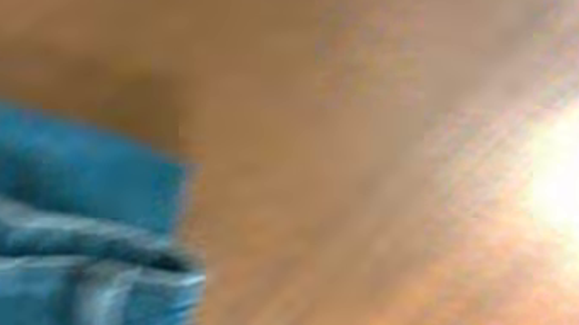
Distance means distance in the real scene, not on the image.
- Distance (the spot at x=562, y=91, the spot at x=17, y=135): 23.6 centimeters
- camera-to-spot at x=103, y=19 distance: 21.6 centimeters
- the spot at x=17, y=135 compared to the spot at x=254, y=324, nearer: The spot at x=17, y=135
